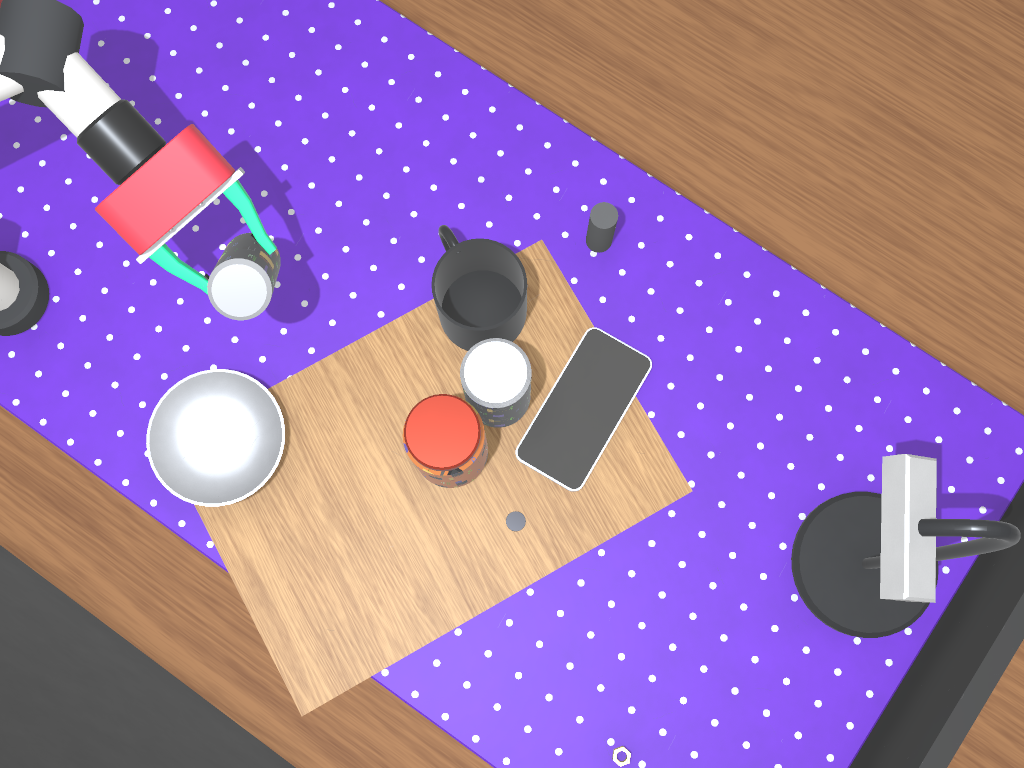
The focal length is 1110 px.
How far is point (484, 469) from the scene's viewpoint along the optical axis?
3.689 feet

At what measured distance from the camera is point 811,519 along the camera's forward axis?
109.6 cm

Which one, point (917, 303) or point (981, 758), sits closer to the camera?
point (981, 758)

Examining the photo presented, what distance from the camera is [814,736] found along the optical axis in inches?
42.20

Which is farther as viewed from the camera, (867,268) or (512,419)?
(867,268)

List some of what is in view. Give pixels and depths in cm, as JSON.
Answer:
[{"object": "bowl", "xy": [215, 437], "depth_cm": 112.9}, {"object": "jar", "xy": [446, 440], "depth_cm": 99.4}]

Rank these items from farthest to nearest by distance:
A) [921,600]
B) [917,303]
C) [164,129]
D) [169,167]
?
[917,303]
[164,129]
[169,167]
[921,600]

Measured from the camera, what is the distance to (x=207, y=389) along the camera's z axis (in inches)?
44.50

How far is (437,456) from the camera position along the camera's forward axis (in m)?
0.991

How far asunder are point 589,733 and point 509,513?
22.6 centimetres

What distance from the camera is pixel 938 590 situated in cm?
109.8

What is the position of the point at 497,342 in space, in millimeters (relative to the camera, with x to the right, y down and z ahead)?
(-13, -38, 1025)

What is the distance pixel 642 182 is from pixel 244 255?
45.4 centimetres

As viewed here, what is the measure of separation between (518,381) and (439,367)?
0.152 m

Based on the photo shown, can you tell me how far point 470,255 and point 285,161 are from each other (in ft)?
0.804

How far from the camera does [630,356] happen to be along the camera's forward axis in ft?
3.733

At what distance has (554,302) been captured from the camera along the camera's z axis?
1158mm

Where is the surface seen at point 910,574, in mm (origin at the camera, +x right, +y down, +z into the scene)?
(244, 117, 680)
